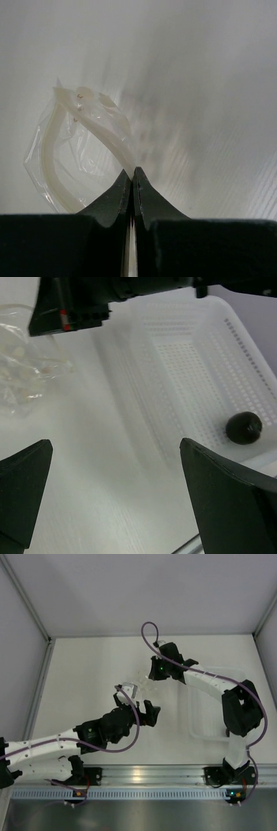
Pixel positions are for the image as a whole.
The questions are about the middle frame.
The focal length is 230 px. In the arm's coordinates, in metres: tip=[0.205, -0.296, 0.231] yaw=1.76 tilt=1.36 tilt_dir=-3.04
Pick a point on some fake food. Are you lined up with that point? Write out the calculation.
Fake food: pixel (243, 428)
Spot straight below the gripper: (64, 491)
Offset right in the picture: about 0.317 m
Offset up in the picture: about 0.123 m
Picture right, in the arm's axes = (cos(yaw), sin(yaw)) = (cos(1.76), sin(1.76)) = (-0.188, 0.982)
Picture up, in the arm's axes = (-sin(yaw), cos(yaw)) = (-0.982, -0.188)
Move = offset right * picture right + offset up * picture up = 0.317 * (-0.188, 0.982) + 0.123 * (-0.982, -0.188) = (-0.180, 0.288) m
Goal = tip + move = (0.205, -0.296) + (-0.180, 0.288) = (0.025, -0.008) m
Distance to move = sqrt((-0.180)^2 + 0.288^2) = 0.340 m
Lined up (within 0.02 m)? 0.340 >= 0.02, so no
